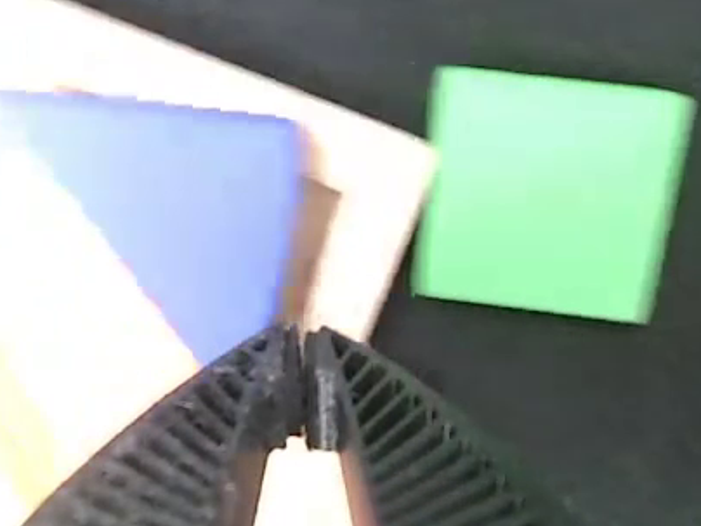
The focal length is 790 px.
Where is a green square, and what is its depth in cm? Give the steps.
Position in the image: (557, 179)
Edges: (536, 310), (565, 79)
Size in pixels = √((565 − 536)² + (310 − 79)²) = 233 px
True size ≈ 3.6 cm
Depth = focal length × true size ÷ size in pixels = 790 × 3.6 ÷ 233 = 12.2 cm
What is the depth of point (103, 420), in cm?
13.4
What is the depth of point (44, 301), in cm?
13.0
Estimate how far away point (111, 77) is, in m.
0.12
